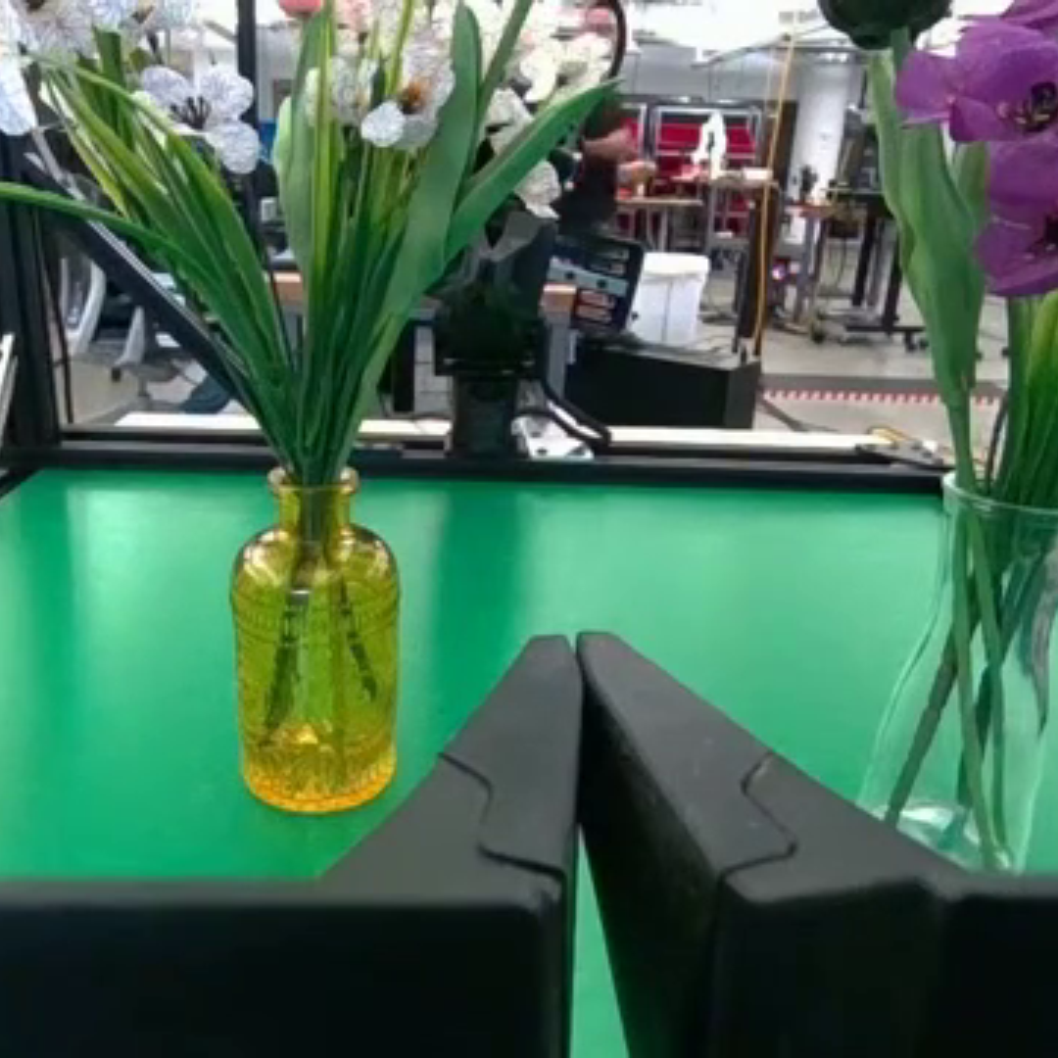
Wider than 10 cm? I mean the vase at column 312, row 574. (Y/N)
N

